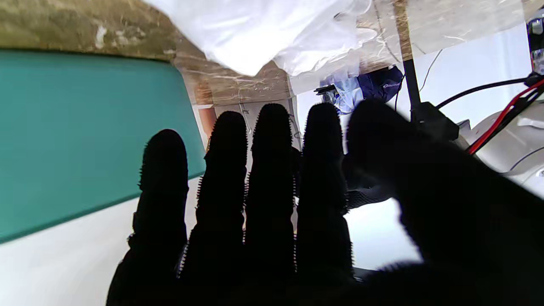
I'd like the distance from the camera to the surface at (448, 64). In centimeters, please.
roughly 114.3 cm
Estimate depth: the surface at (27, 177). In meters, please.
roughly 0.176 m
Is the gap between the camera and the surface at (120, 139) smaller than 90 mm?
no
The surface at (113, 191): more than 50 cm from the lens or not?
no
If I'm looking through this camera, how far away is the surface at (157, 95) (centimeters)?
roughly 26.5 cm
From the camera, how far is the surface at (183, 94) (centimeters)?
roughly 29.5 cm
